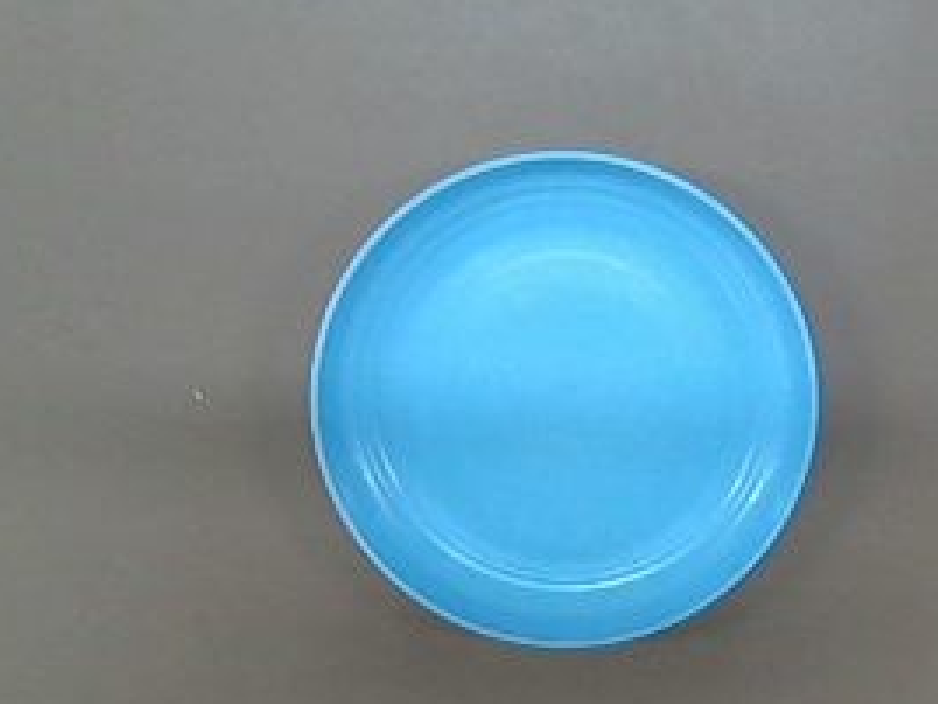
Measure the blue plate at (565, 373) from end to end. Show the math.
True size ≈ 19.7 cm
Opposite edges: (313, 399), (817, 399)
Size in the image = 817 − 313 = 504 px
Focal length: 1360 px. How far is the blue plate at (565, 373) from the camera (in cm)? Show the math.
Depth = focal length × true size ÷ size in the image = 1360 × 19.7 ÷ 504 = 53.2 cm
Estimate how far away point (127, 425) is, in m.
0.556
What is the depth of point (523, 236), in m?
0.534
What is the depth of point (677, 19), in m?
0.522
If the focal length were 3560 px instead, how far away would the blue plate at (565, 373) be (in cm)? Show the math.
Depth = focal length × true size ÷ size in the image = 3560 × 19.7 ÷ 504 = 139.2 cm
